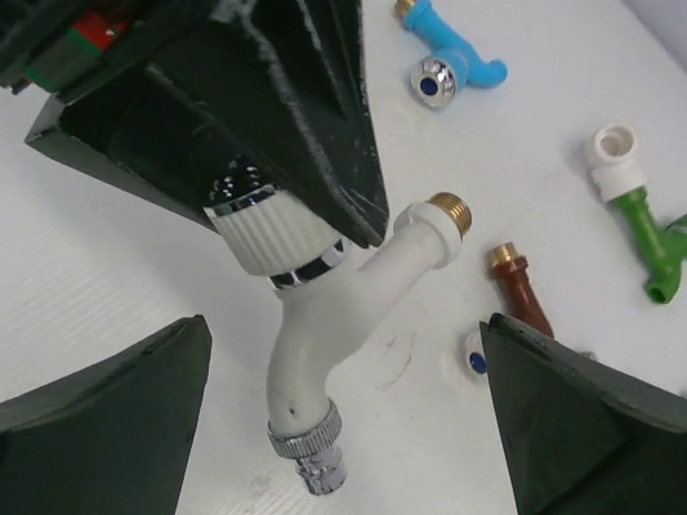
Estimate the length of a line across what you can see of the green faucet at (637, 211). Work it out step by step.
True span: about 11.7 cm
Edge pixels: (586, 158), (684, 260)
Apparent span = sqrt((684 - 586)^2 + (260 - 158)^2) = 141 px
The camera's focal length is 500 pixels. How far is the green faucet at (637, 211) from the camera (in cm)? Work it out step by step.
Distance = focal length * true span / apparent span = 500 * 11.7 / 141 = 41.5 cm
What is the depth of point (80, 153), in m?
0.14
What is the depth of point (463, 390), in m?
0.34
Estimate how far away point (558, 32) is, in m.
0.49
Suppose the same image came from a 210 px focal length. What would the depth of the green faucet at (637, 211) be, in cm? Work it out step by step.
Distance = focal length * true span / apparent span = 210 * 11.7 / 141 = 17.4 cm
